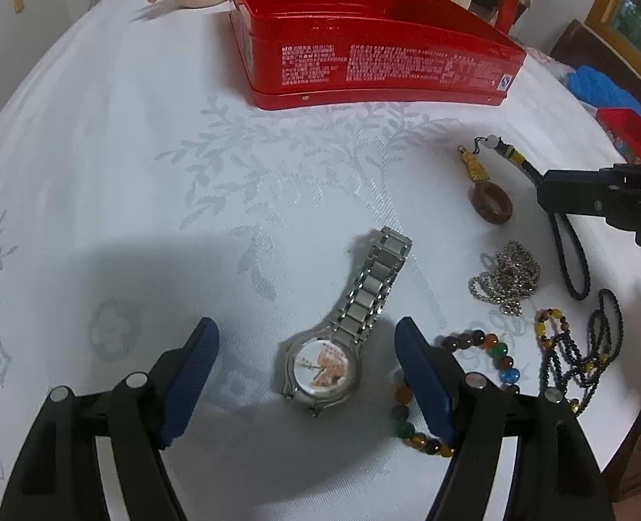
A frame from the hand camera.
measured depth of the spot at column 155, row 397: 66 mm
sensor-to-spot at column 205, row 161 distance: 155 mm
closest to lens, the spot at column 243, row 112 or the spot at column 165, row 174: the spot at column 165, row 174
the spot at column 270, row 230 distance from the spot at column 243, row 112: 97 mm
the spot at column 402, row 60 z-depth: 165 mm
